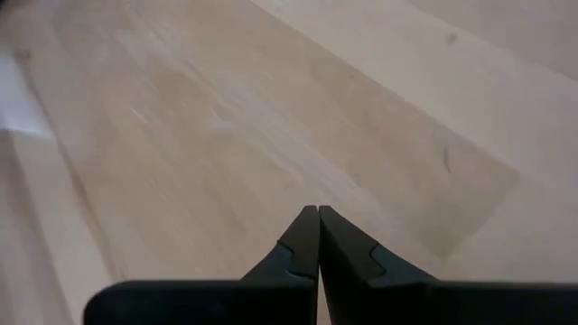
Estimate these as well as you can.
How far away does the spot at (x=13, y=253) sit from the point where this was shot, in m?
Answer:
0.22 m
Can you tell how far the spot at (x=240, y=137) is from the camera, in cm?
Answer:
18 cm
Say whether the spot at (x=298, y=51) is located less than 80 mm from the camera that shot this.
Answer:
no
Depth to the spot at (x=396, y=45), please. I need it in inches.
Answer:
6 in
